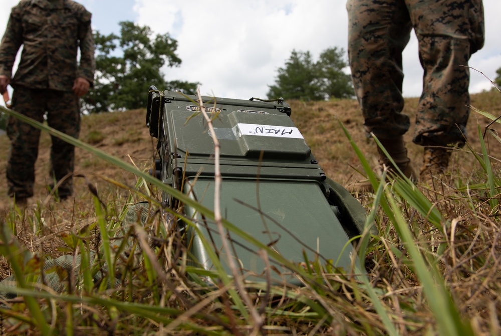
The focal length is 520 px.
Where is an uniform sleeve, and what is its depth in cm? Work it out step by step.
Position in the image: (86, 48)
Endpoints: (85, 10), (90, 85)
Span in the image = √((90 − 85)² + (85 − 10)²) = 75 px
Physical span ≈ 57.2 cm
Depth = focal length × physical span / span in the image = 520 × 57.2 / 75 = 396.6 cm
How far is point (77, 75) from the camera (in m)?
3.895
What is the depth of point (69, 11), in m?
3.948
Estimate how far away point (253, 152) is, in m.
1.873
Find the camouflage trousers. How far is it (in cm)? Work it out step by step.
Position in the image: (30, 137)
Endpoints: (29, 196), (50, 90)
Span in the image = √((50 − 29)² + (196 − 90)²) = 108 px
Physical span ≈ 78.3 cm
Depth = focal length × physical span / span in the image = 520 × 78.3 / 108 = 377.0 cm
